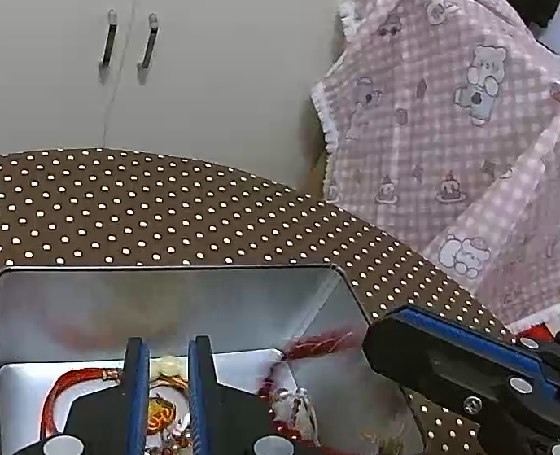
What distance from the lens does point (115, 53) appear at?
0.757 m

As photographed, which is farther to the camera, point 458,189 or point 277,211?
point 458,189

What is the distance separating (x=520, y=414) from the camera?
0.106m

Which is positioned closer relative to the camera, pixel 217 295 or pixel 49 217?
pixel 217 295

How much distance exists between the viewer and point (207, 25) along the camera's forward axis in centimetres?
80.0

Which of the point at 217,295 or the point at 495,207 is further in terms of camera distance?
the point at 495,207

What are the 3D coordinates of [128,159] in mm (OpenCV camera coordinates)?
(-99, -45, 322)

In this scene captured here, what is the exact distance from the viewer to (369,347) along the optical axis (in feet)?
0.481

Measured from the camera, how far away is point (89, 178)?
0.294 metres

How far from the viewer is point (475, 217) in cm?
71.0

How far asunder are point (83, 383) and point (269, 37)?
79.3 centimetres

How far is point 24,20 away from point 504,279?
3.171 feet

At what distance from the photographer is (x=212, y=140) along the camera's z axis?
3.221 feet

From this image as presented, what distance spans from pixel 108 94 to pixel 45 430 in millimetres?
731

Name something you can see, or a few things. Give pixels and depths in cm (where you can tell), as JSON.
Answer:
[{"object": "pink checked cloth", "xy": [491, 148], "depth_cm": 74.0}, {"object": "red cord bracelet", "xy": [63, 392]}, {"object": "silver metal tin", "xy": [15, 343], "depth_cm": 17.6}]

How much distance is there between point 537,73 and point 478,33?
13.1cm

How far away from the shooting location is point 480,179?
2.476ft

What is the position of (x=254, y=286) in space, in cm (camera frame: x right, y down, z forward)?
(-1.0, 2.4, 20.4)
